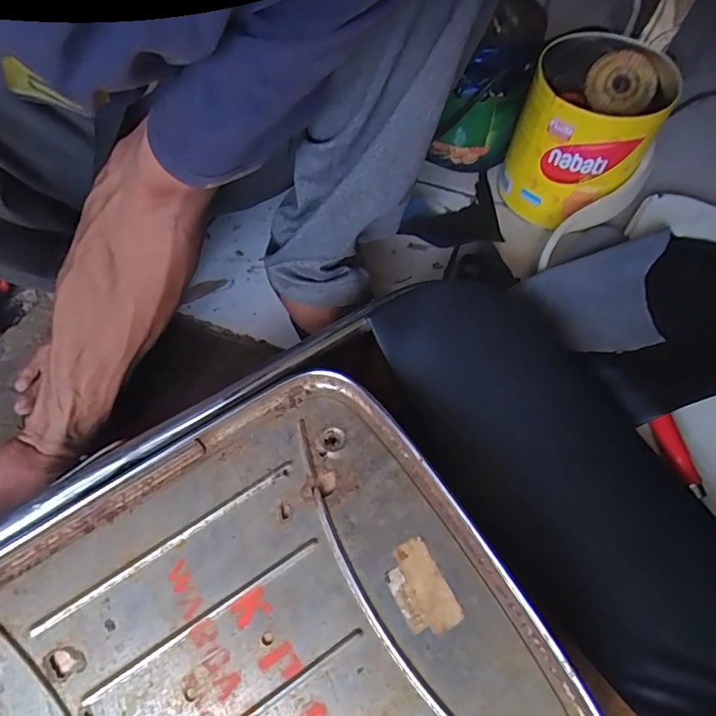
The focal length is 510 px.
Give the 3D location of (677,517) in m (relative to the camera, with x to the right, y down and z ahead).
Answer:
(0.270, 0.135, 0.435)

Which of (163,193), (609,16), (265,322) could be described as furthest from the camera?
(609,16)

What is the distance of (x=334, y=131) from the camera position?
378 millimetres

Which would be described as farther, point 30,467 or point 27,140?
point 30,467

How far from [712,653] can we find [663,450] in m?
0.168

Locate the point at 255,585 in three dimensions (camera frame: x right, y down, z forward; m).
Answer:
(-0.075, 0.167, 0.377)

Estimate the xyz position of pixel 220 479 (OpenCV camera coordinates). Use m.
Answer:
(-0.109, 0.096, 0.408)

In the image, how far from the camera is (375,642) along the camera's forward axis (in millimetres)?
364

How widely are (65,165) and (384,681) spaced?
44.1cm

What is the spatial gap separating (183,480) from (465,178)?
48.6 centimetres

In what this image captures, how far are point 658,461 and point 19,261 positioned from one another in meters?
0.562

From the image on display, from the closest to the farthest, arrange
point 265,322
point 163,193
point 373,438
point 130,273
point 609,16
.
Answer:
1. point 163,193
2. point 130,273
3. point 373,438
4. point 265,322
5. point 609,16

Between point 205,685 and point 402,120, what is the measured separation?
404 millimetres

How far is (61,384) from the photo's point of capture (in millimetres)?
410

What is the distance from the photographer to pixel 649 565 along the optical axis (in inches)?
16.33

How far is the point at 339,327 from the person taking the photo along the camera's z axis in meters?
0.451

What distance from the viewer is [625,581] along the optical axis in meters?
0.411

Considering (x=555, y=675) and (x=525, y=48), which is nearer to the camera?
(x=555, y=675)

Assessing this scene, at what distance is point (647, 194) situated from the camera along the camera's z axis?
60.4cm

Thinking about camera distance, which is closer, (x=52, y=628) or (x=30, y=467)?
(x=52, y=628)

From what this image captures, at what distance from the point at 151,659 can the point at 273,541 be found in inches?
4.39

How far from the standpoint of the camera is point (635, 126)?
48.2 cm

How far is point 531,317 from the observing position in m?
0.543
